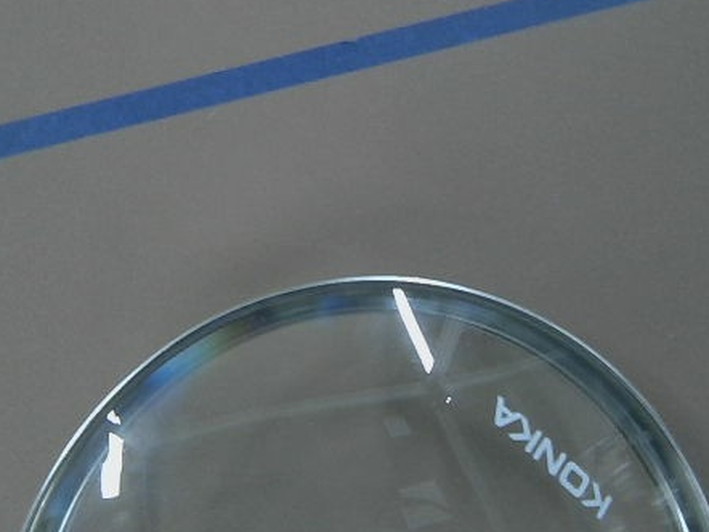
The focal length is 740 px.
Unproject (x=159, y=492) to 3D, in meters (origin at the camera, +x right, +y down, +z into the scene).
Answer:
(-0.055, 0.064, 0.211)

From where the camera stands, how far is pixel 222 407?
0.701ft

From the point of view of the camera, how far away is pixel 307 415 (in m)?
0.214

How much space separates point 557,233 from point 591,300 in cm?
2.3

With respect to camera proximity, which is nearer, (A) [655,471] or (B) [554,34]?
(A) [655,471]

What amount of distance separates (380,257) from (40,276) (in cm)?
10.0

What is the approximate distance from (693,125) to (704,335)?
6.5cm

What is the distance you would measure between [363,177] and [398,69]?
1.41 inches

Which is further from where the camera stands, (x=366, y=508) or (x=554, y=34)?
(x=554, y=34)

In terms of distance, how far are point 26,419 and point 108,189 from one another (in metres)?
0.070

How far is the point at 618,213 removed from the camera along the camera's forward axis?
0.227m

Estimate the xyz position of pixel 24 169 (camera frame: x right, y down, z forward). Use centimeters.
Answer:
(-9.8, -2.9, 22.1)

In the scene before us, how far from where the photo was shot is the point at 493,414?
8.46 inches

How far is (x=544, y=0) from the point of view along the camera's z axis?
0.768ft

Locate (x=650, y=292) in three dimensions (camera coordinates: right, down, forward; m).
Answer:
(0.090, 0.008, 0.225)

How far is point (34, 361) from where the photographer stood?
0.215 metres

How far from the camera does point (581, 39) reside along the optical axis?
23.3cm

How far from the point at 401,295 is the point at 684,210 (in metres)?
0.092

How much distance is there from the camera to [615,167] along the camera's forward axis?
22.9 cm

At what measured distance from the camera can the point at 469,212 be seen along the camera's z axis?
0.226m
